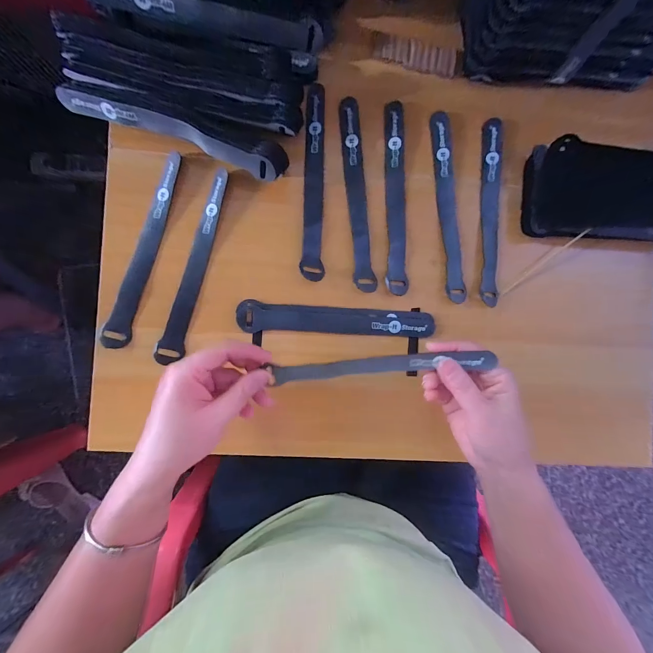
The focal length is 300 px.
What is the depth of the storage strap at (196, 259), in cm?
30.0
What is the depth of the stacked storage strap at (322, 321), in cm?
30.7
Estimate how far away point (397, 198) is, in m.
0.319
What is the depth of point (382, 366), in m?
0.252
